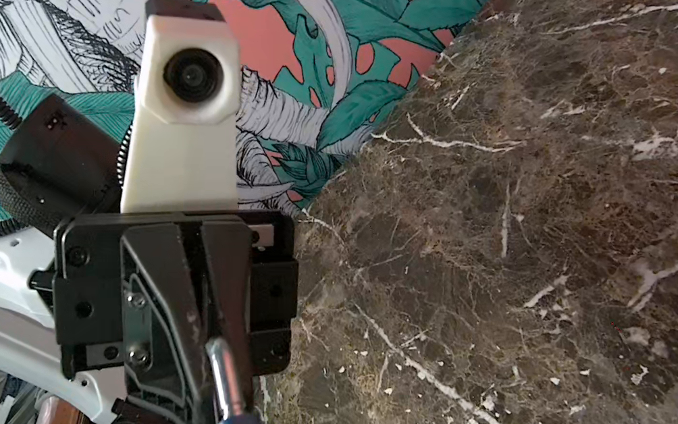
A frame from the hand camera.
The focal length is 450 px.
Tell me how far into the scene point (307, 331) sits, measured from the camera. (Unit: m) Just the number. 0.562
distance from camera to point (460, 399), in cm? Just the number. 38.5
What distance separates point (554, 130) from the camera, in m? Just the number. 0.489
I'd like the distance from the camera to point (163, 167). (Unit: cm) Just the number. 17.5
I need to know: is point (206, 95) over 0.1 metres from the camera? Yes
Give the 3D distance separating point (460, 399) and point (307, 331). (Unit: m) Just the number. 0.224
